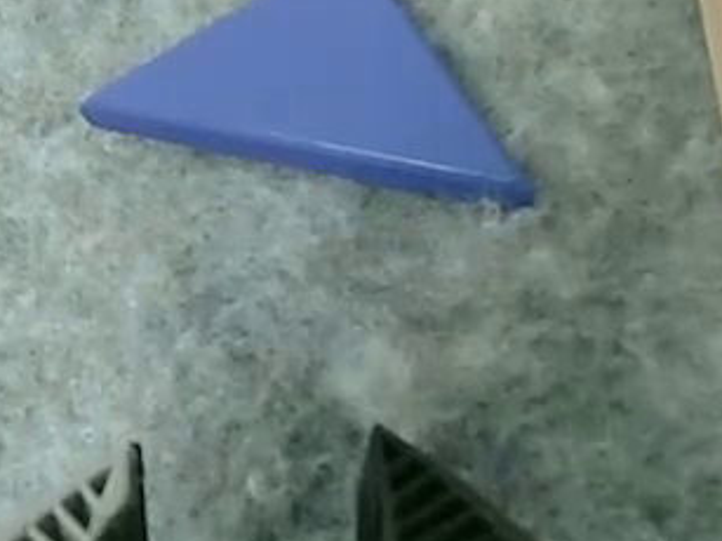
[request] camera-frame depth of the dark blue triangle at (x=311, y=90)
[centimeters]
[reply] approx. 16.3 centimeters
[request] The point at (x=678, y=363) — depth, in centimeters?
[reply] approx. 15.3 centimeters
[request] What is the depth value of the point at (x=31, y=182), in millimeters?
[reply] approx. 167 millimeters
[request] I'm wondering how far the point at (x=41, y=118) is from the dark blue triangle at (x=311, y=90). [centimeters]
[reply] approx. 4.5 centimeters
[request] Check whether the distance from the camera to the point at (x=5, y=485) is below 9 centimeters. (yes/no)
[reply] no
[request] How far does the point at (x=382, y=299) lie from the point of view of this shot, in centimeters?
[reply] approx. 15.8 centimeters
